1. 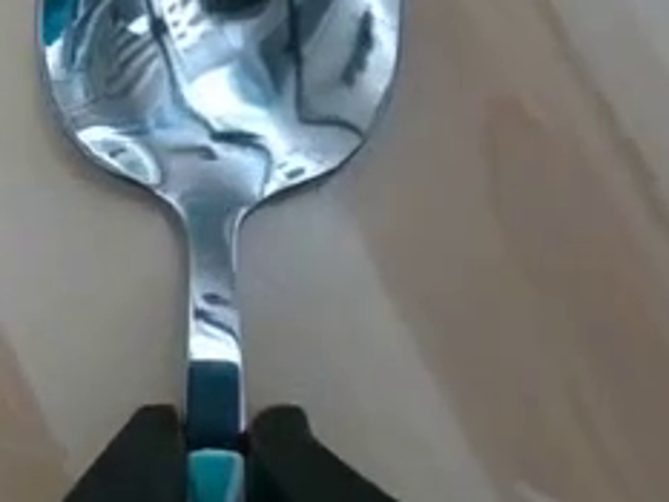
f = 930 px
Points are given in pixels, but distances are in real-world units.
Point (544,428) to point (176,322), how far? Around 4.6 cm
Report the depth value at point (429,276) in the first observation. Around 11.9 cm
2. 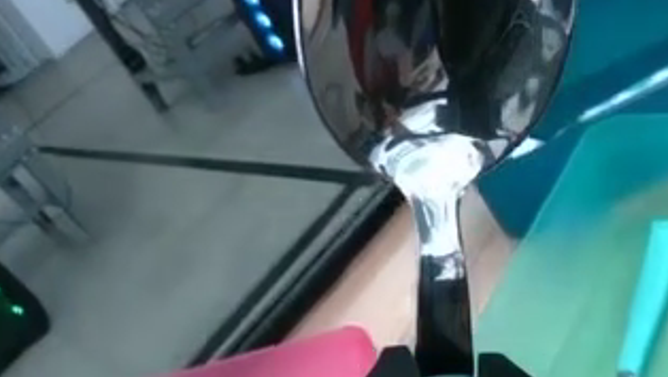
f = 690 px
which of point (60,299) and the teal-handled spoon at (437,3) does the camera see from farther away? Point (60,299)
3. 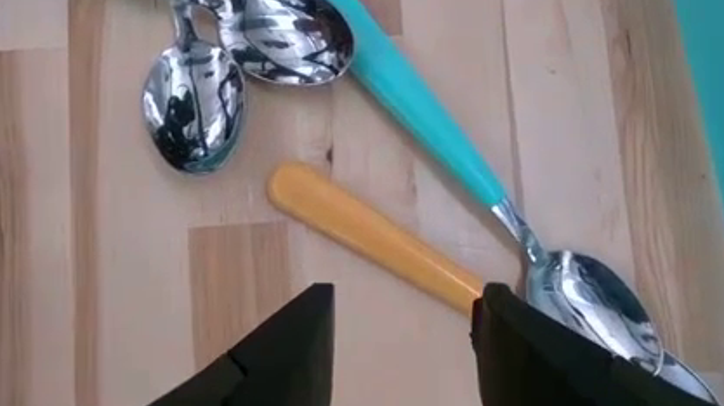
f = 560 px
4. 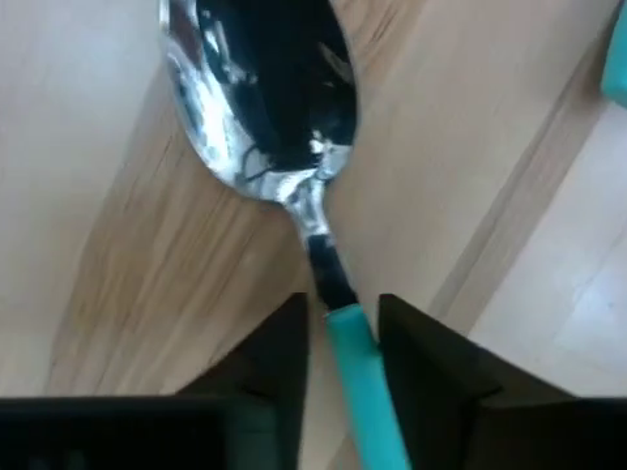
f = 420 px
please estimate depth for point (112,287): Around 10.2 cm
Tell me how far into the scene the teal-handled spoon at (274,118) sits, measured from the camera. Around 9.0 cm
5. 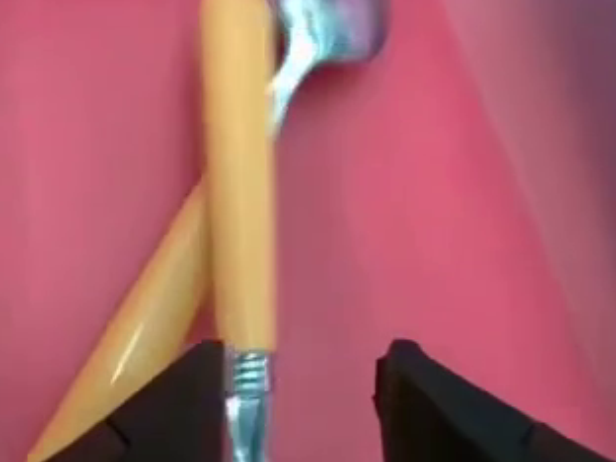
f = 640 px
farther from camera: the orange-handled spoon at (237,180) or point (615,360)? Point (615,360)
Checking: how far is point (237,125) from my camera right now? Around 15.2 cm
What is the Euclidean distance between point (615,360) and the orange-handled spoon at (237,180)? Around 13.0 cm
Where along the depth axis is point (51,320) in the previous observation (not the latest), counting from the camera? Around 10.1 cm
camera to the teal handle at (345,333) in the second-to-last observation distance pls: Around 10.2 cm
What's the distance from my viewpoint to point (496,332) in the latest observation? Around 18.9 cm
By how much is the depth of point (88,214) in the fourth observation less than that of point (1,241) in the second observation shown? 326.0 cm
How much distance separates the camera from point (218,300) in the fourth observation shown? Around 10.8 cm
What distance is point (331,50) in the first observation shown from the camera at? Around 11.0 cm
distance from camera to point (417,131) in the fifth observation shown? Around 20.3 cm
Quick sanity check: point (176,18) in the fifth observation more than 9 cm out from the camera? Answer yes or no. Yes
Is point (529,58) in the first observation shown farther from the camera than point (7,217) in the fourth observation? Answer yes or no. Yes
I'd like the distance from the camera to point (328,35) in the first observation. Around 11.0 cm
